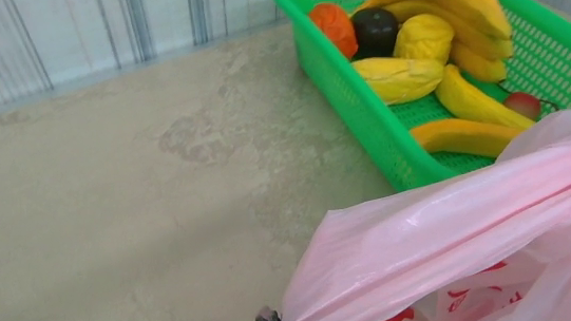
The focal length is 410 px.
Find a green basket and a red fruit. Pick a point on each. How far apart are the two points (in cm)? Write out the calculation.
Green basket: at (559, 63), depth ≈ 42.3 cm
Red fruit: at (525, 104), depth ≈ 43.3 cm
Offset across the image ≈ 5.0 cm
Depth offset = 43.3 - 42.3 = 1.0 cm
Distance = √(offset across the image² + depth offset²) = √(5.0² + 1.0²) = 5.1 cm
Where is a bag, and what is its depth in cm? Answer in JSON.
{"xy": [412, 267], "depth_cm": 8.9}
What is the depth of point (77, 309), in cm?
31.2
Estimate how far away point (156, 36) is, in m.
0.550
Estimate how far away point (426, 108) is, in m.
0.470
